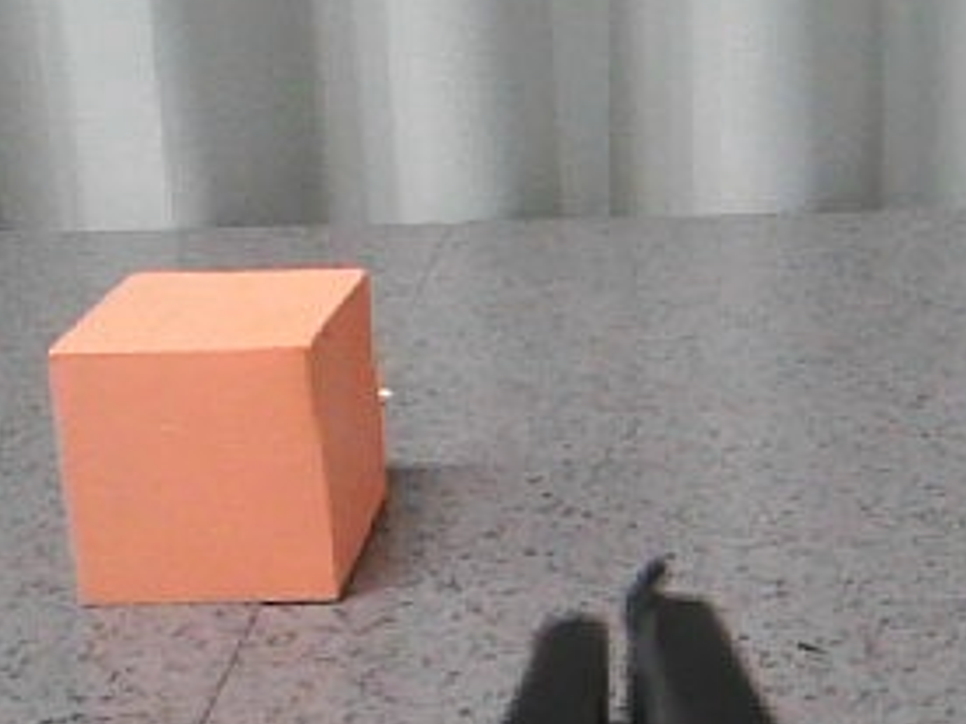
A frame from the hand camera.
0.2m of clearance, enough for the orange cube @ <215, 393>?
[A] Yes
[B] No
[A]
